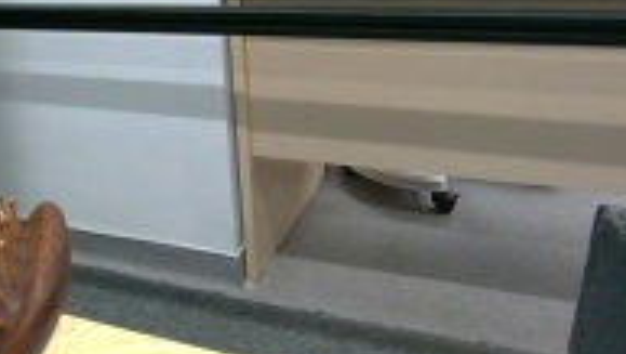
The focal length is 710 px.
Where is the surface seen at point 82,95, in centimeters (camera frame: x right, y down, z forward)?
(-52.3, -18.5, 154.4)

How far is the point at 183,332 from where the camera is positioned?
1491 millimetres

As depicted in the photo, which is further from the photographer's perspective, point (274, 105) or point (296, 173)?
point (296, 173)

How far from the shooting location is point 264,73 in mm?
1450

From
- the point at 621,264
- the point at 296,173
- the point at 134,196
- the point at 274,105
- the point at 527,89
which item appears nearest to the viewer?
the point at 621,264

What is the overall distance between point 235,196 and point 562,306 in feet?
2.398

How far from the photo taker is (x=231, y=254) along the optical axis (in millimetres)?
1628

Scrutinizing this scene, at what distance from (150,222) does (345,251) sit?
0.486m

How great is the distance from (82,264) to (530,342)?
104.0 cm

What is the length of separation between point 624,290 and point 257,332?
1.443m

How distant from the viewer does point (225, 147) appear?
1.516 meters

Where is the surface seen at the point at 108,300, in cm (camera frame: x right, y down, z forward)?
(-48.0, 29.1, 160.2)

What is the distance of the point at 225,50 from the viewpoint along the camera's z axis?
1420 mm

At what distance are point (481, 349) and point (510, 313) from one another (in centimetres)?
14.1

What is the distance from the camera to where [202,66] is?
4.743 feet

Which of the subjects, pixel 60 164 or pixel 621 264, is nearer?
pixel 621 264

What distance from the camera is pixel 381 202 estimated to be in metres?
2.012

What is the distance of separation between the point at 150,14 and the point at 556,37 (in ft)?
1.911

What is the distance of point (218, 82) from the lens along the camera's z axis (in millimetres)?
1451

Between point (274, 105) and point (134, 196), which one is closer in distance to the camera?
point (274, 105)

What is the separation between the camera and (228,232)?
1.607 m

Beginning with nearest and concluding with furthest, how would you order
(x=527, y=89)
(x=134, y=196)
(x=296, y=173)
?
(x=527, y=89), (x=134, y=196), (x=296, y=173)

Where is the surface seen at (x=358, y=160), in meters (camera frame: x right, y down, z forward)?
(0.086, -0.033, 1.488)
